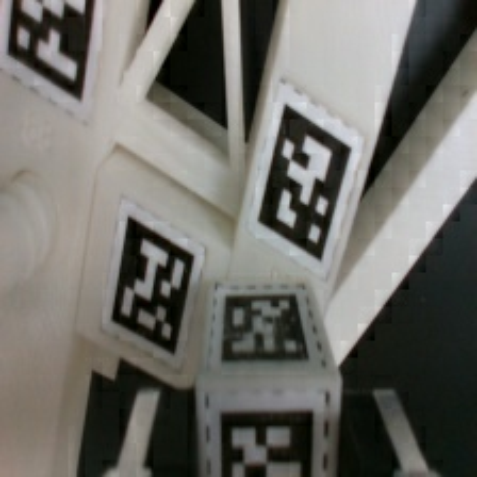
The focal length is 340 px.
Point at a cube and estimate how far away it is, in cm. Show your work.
Position in the image: (269, 392)
Edges: (199, 380), (339, 380)
Apparent size = 339 − 199 = 140 px
Real size ≈ 2.8 cm
Depth = focal length × real size / apparent size = 340 × 2.8 / 140 = 6.8 cm
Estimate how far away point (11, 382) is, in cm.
10.6
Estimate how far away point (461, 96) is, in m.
0.166
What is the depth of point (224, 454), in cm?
7.1
